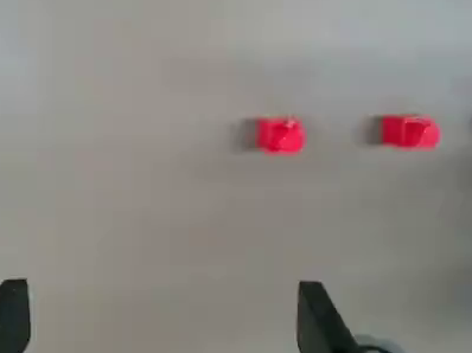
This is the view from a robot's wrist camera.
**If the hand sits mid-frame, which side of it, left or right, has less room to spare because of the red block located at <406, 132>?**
right

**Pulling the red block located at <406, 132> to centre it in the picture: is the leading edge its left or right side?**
left

